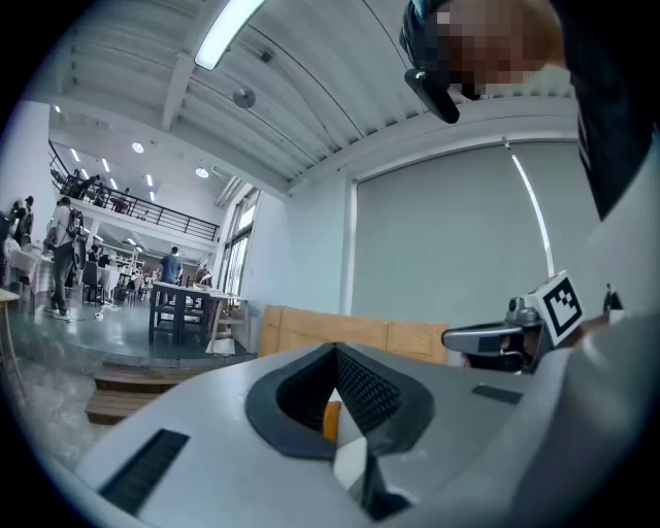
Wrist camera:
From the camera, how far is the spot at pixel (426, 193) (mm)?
It's 1226 mm away.
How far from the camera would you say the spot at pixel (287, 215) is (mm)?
About 2301 mm from the camera.
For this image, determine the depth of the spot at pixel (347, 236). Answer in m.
Its depth is about 1.544 m.
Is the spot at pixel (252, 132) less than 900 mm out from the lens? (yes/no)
no
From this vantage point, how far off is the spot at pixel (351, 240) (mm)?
It's about 1581 mm away.
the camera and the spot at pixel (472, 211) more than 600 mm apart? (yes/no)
yes
